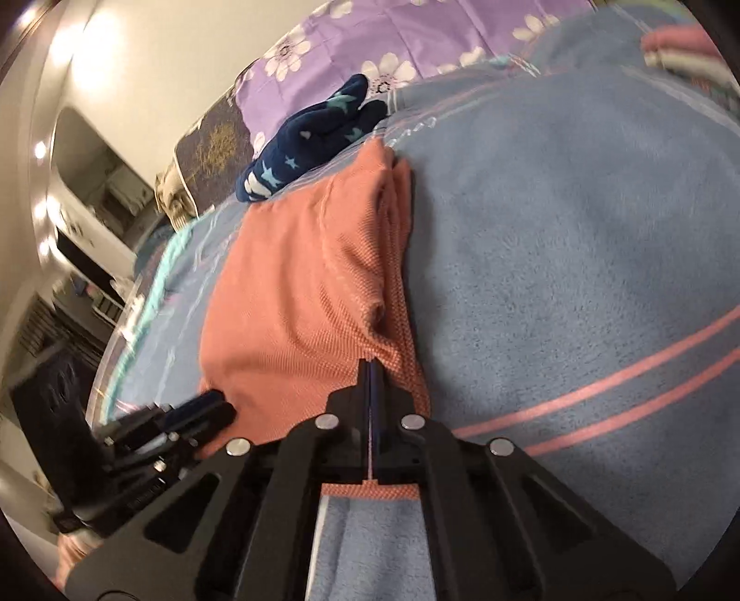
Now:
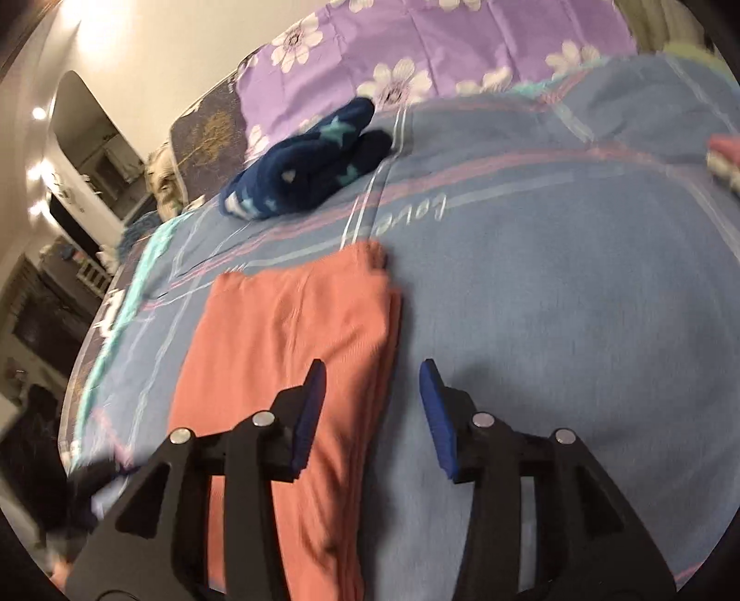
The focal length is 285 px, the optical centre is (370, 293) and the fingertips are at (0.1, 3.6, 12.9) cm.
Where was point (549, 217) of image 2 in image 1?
[524, 107]
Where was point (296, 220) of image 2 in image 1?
[315, 171]
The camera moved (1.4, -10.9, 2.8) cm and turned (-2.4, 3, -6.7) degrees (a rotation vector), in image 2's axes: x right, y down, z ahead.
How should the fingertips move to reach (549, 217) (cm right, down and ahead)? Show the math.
Match in image 1: (524, 107)
Lens distortion: too large to triangulate
Depth by eye ≈ 15.5 cm
Right of the camera ≈ 11.7 cm
Down from the camera ≈ -5.0 cm
Offset = (right, down, depth) - fingertips = (11.7, -5.0, 15.5) - (0.1, 3.6, 12.9) = (11.6, -8.6, 2.6) cm
If I closed now, would that point be between the fingertips? no
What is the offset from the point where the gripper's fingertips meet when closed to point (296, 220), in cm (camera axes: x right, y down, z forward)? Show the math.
Match in image 1: (315, 171)
Lens distortion: too large to triangulate
Depth by eye ≈ 33.1 cm
Right of the camera ≈ -9.0 cm
Down from the camera ≈ -8.8 cm
Offset = (right, down, depth) - fingertips = (-9.0, -8.8, 33.1) - (0.1, 3.6, 12.9) = (-9.1, -12.4, 20.2) cm
If I closed now, would that point be between the fingertips? no
